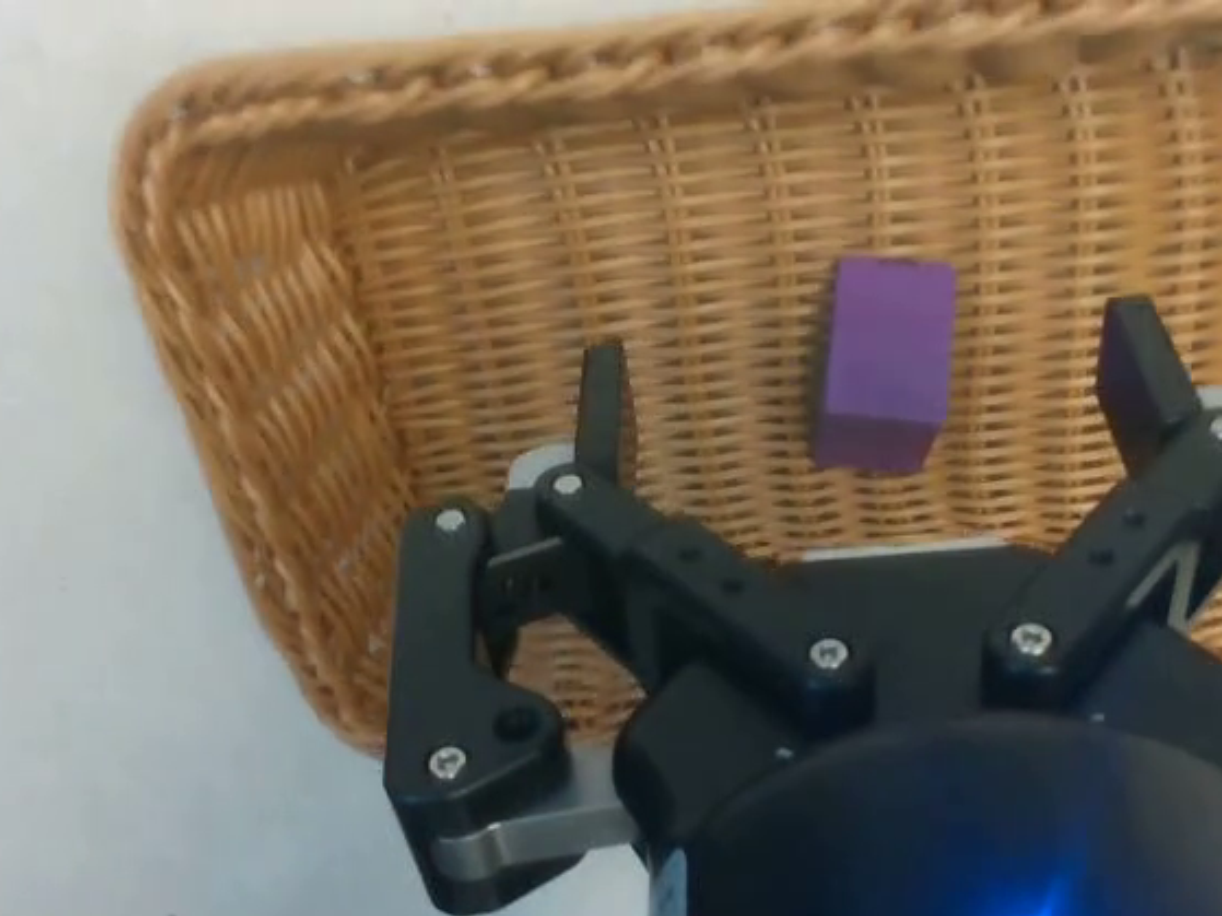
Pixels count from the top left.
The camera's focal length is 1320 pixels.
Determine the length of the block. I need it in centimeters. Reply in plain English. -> Along its longest axis, the block measures 5.8 centimetres.
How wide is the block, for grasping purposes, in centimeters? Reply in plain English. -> To fit around the block, the fingers should spread 3.2 centimetres.
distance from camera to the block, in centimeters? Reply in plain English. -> From where the picture was taken, the block is about 33.2 centimetres away.
